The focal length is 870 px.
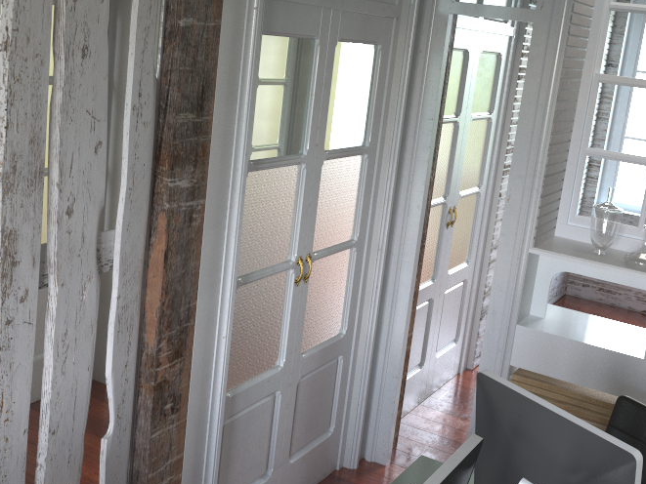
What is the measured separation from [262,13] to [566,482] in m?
1.61

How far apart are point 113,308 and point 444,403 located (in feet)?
9.41

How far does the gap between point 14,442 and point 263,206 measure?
1178 millimetres

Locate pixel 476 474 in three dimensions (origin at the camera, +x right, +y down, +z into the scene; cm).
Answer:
(41, 61, 230)

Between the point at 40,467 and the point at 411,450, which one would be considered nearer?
the point at 40,467

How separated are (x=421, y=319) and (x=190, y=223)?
7.56 feet

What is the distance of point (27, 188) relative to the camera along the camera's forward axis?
211 centimetres

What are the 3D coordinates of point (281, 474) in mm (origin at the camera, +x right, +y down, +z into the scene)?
(-168, 961, 3625)

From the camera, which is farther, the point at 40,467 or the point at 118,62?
the point at 118,62

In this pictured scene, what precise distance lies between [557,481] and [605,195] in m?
2.08

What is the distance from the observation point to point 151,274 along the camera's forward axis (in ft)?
8.49

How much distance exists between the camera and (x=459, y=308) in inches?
205

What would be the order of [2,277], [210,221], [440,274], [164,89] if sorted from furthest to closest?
[440,274], [210,221], [164,89], [2,277]

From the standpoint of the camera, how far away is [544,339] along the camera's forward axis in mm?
3684

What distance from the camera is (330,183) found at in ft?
11.4

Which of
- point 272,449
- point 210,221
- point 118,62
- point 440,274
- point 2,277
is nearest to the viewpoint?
point 2,277

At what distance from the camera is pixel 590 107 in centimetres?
375

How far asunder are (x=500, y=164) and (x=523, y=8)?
1778mm

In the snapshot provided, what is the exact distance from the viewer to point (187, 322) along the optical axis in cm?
273

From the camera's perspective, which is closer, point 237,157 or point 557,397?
point 237,157

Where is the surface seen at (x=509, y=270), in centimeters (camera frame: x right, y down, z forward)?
(80, 12, 370)

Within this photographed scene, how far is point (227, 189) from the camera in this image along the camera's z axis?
9.03 ft

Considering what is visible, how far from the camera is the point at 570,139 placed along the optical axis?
150 inches
